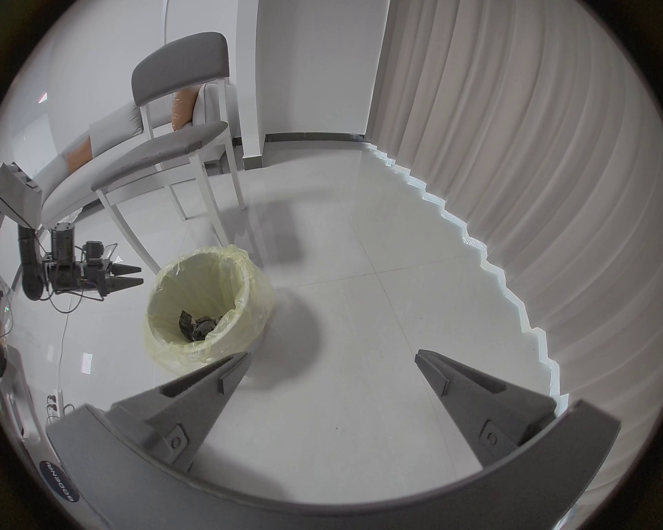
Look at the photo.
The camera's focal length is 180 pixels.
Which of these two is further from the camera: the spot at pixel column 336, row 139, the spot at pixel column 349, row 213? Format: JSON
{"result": "spot at pixel column 336, row 139"}
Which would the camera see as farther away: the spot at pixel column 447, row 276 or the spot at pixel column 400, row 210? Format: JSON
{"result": "spot at pixel column 400, row 210"}
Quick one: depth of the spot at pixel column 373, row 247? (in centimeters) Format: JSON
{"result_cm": 75.2}
